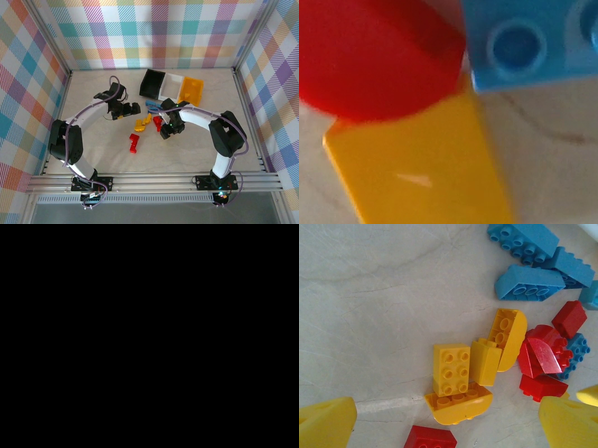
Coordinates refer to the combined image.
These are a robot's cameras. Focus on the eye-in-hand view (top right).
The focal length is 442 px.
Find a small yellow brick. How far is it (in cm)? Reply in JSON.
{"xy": [423, 189], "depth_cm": 9.1}
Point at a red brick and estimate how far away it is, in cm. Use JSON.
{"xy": [300, 44], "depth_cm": 6.6}
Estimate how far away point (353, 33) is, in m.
0.06
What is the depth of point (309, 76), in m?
0.07
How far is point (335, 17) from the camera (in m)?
0.06
